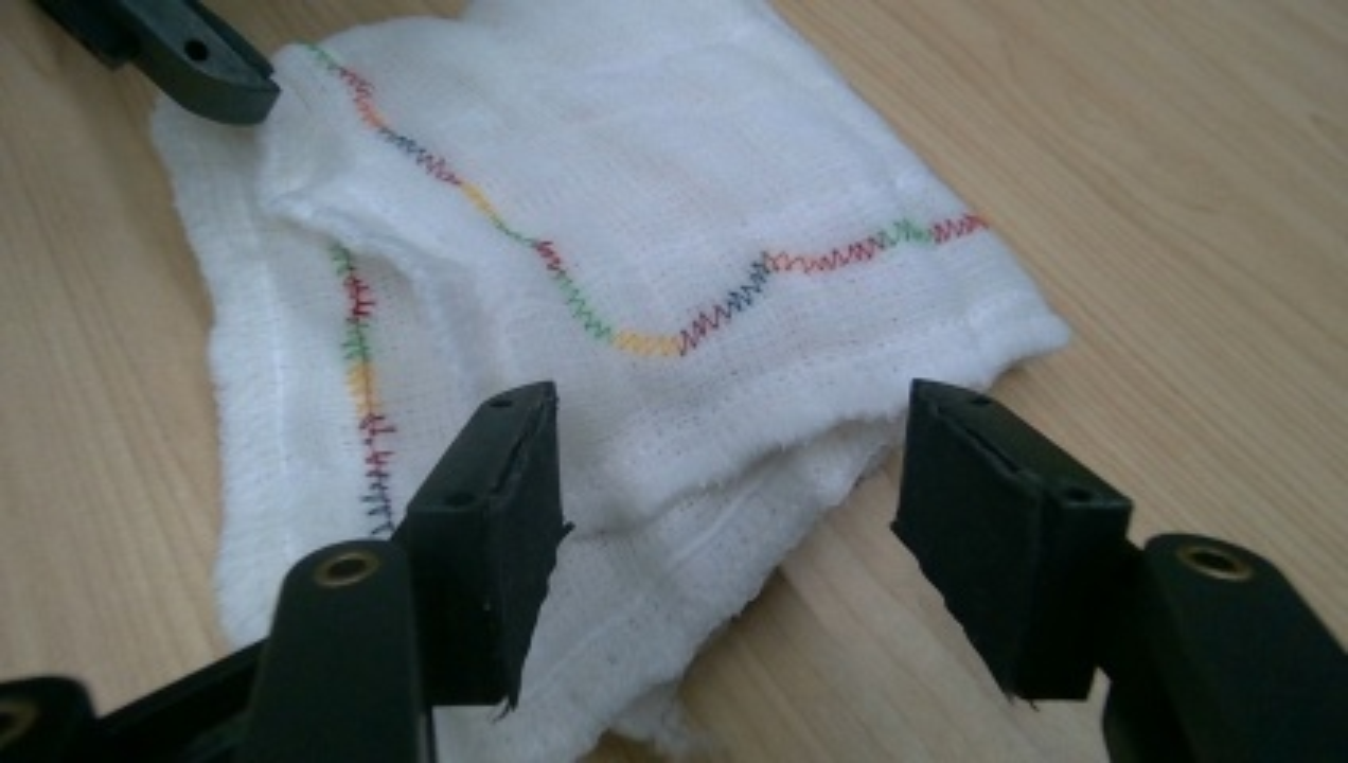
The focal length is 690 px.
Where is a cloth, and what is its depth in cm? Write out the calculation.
Position in the image: (637, 287)
Edge pixels: (219, 426), (1050, 311)
Size in pixels = sqrt((1050 - 219)^2 + (426 - 311)^2) = 839 px
Real size ≈ 15.6 cm
Distance from the camera = focal length * real size / size in pixels = 690 * 15.6 / 839 = 12.8 cm
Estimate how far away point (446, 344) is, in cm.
11.4
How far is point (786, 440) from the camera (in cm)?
11.8
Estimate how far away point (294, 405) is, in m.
0.122
